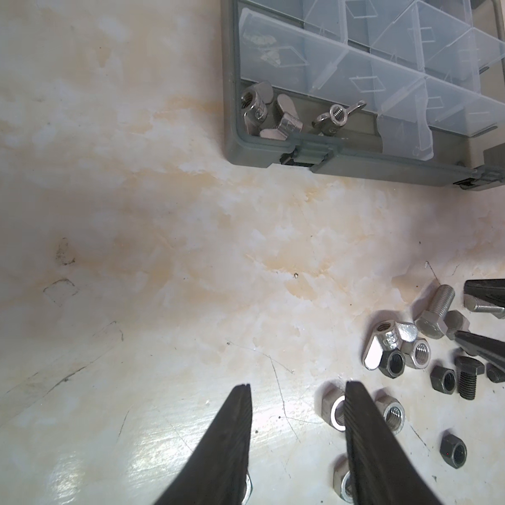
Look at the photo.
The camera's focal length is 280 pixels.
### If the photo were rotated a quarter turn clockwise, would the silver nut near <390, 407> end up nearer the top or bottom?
bottom

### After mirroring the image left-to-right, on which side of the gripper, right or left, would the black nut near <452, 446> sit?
left

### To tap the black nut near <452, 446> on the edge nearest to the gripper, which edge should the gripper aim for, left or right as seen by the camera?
left

